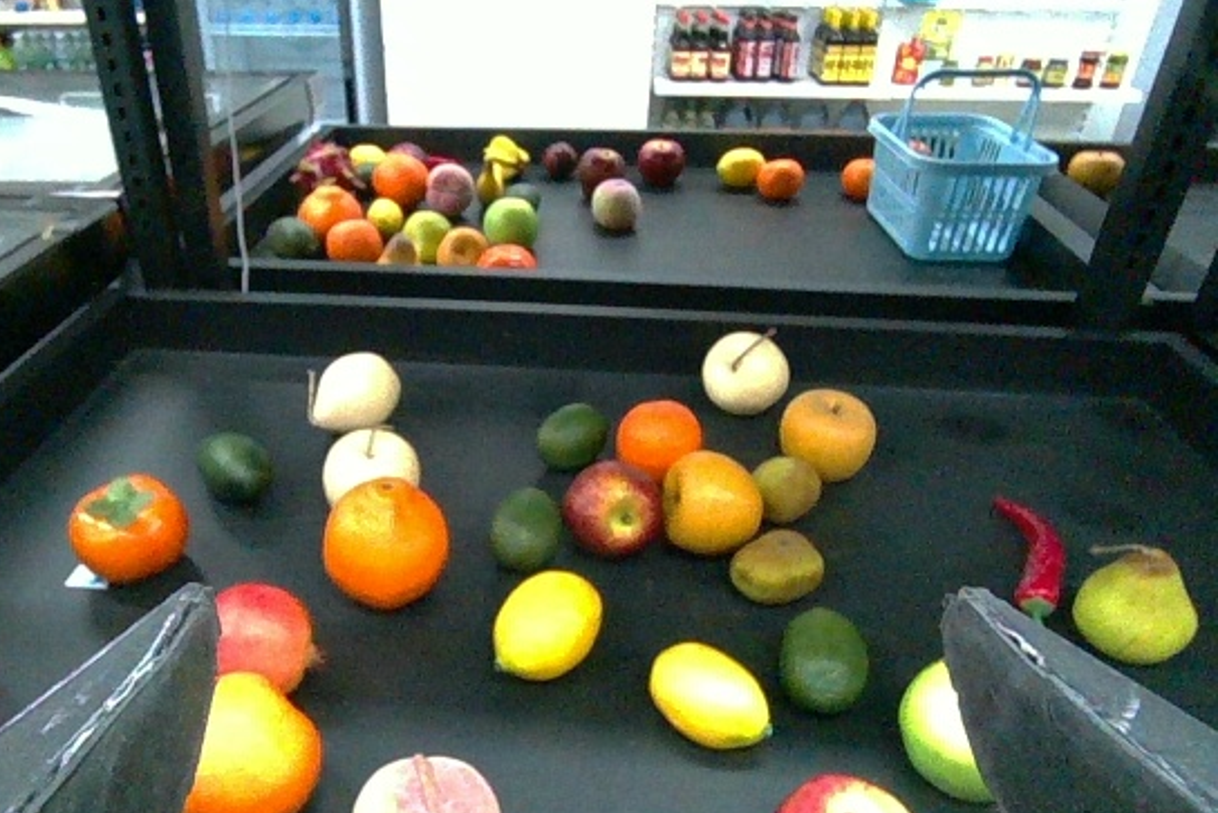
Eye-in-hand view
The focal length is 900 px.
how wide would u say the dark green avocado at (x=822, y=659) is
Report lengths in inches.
Somewhere near 2 inches.

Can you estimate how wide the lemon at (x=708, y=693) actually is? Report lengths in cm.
I'd estimate 8 centimetres.

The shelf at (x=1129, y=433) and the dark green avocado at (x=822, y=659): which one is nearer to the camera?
The dark green avocado is in front.

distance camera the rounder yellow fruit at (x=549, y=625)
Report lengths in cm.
Its depth is about 61 centimetres.

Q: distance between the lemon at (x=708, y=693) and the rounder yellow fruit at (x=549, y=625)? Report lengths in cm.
Looks like 11 centimetres.

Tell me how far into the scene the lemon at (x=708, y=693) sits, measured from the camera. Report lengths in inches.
It's about 23 inches away.

